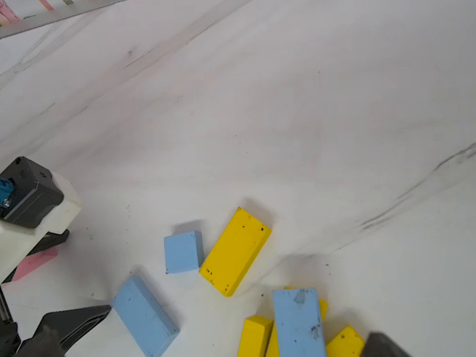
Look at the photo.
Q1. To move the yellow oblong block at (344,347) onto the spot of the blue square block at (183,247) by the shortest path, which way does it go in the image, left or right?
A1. left

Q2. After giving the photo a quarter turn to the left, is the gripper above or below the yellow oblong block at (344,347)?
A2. below

